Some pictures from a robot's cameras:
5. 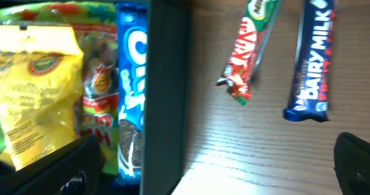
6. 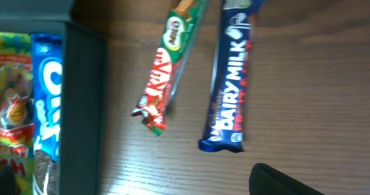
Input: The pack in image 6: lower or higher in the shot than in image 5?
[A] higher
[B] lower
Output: [B] lower
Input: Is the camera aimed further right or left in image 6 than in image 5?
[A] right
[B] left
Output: [A] right
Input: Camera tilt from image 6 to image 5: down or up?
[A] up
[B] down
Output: [B] down
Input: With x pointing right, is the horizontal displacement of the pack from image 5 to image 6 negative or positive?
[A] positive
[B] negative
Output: [B] negative
